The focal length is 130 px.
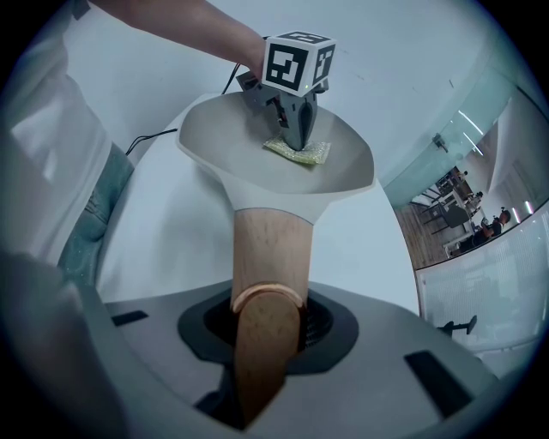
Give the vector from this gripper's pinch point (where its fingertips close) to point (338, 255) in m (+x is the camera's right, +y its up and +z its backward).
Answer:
(0.100, -0.004, -0.066)

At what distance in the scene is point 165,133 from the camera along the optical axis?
9.90 inches

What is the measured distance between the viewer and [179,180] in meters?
0.19

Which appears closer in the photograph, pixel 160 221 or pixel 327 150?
pixel 160 221

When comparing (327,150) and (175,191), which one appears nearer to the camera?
(175,191)

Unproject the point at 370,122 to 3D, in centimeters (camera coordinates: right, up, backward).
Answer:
(58.3, 57.2, -57.4)

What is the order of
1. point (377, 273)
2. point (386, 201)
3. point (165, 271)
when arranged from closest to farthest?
1. point (165, 271)
2. point (377, 273)
3. point (386, 201)

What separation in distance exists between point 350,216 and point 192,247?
247 mm

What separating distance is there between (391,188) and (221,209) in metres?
1.44

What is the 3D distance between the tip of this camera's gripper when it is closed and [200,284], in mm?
83

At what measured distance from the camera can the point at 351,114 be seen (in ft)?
1.81

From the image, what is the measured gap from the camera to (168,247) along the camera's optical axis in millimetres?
139

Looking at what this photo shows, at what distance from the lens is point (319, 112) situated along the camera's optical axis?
0.24 metres

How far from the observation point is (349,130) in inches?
8.79

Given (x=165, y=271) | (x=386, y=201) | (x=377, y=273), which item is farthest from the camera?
(x=386, y=201)

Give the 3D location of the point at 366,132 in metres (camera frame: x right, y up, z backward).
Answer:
(0.593, 0.537, -0.639)

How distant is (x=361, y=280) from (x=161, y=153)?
0.45m

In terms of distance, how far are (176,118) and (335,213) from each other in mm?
525

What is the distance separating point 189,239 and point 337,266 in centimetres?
20.3

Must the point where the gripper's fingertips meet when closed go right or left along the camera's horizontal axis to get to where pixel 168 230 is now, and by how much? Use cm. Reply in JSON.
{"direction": "left", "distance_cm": 13.7}

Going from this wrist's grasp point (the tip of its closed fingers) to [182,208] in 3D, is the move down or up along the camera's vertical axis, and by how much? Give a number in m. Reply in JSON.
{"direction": "up", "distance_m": 0.064}

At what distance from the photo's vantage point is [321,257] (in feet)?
0.55

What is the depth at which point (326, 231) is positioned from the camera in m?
0.19

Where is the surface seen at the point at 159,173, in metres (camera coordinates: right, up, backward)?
(-0.212, 0.080, -0.190)

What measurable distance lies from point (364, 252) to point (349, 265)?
39 millimetres

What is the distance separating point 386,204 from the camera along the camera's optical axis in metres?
0.24

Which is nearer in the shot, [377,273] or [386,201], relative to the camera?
[377,273]
